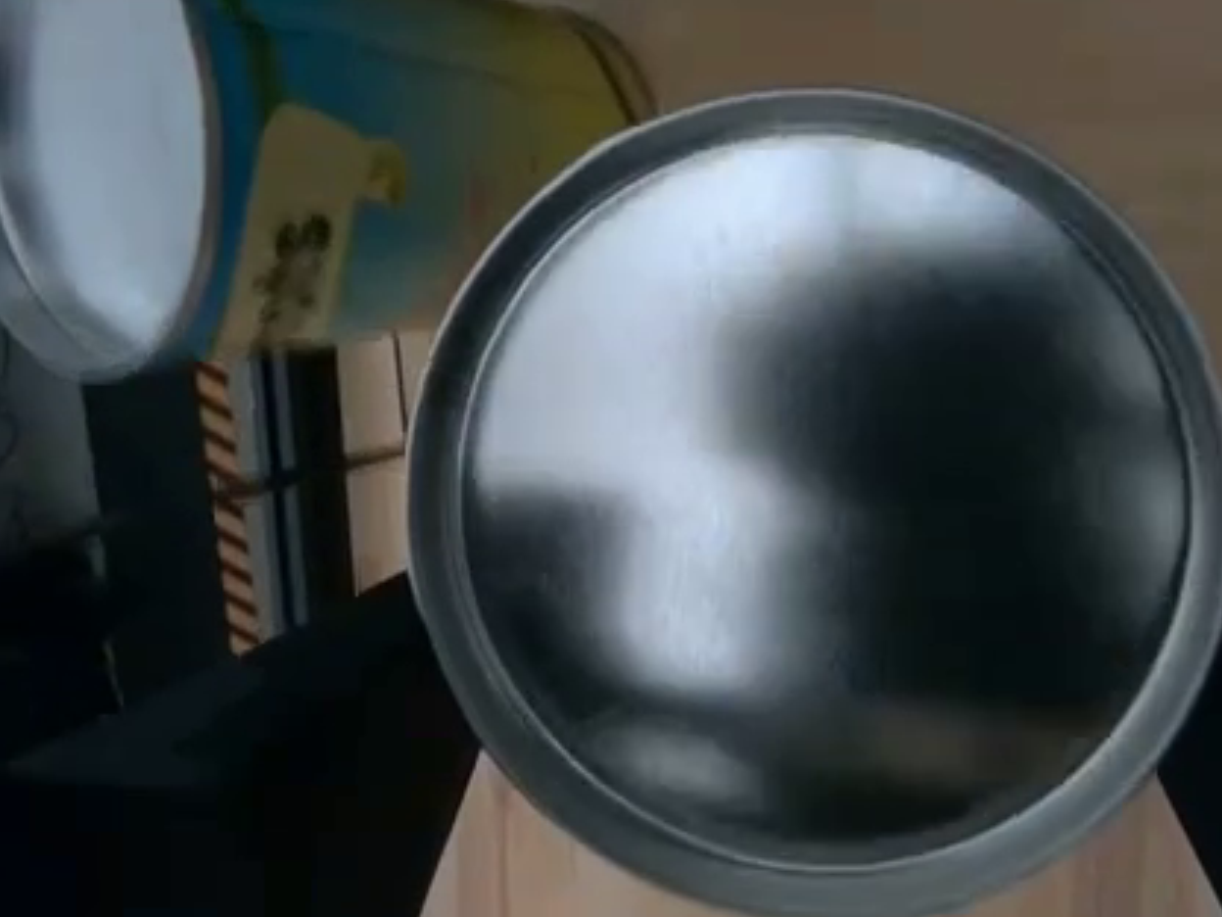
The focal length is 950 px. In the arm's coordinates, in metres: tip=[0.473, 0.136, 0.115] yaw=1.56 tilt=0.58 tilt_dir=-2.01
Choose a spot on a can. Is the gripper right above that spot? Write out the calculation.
Can: pixel (248, 121)
Going straight down, the gripper lands at: (828, 594)
Offset right in the picture ~ -0.067 m
Offset up in the picture ~ 0.056 m
Picture right, in the arm's axes = (cos(yaw), sin(yaw)) = (cos(1.56), sin(1.56)) = (0.011, 1.000)
Picture up, in the arm's axes = (-sin(yaw), cos(yaw)) = (-1.000, 0.011)
Move = offset right * picture right + offset up * picture up = -0.067 * (0.011, 1.000) + 0.056 * (-1.000, 0.011) = (-0.057, -0.066) m
New position = tip + move = (0.473, 0.136) + (-0.057, -0.066) = (0.416, 0.070) m
Distance to move = sqrt((-0.057)**2 + (-0.066)**2) = 0.087 m
Lined up (within 0.02 m)? 0.087 >= 0.02, so no
